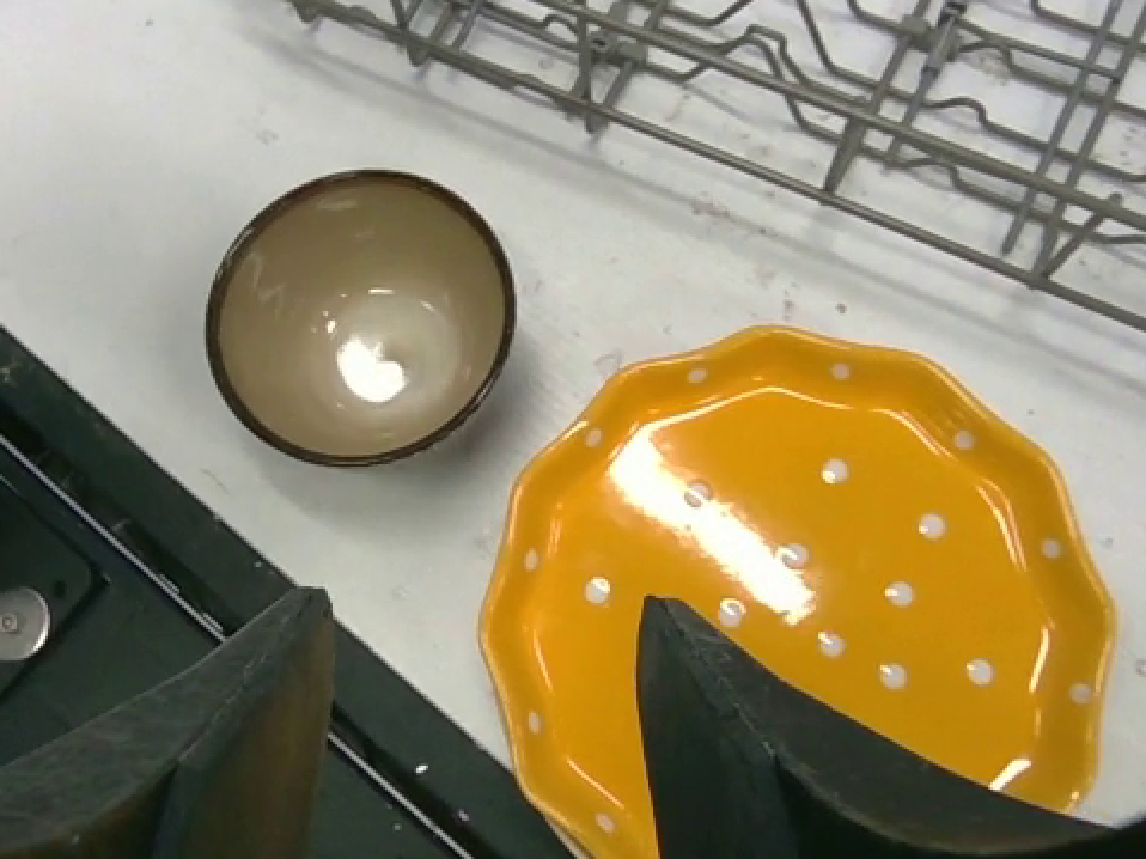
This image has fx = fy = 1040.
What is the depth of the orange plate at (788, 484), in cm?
33.0
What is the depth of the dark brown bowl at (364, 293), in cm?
38.5
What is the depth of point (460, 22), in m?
0.462
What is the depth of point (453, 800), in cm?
39.2
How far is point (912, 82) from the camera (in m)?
0.432
